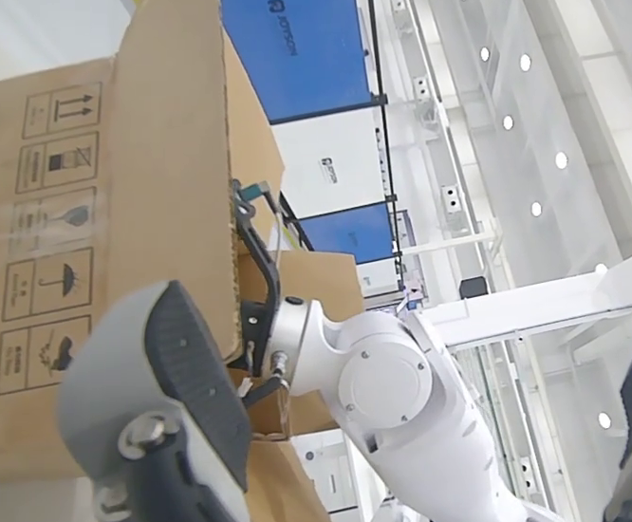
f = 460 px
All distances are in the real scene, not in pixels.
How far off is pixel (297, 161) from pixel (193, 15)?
355 centimetres
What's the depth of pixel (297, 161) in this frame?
371 centimetres
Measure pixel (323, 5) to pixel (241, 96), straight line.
238 centimetres
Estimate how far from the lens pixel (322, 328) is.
37 centimetres
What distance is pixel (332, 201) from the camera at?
420 centimetres
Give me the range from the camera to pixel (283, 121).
332 centimetres
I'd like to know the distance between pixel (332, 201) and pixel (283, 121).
104 centimetres
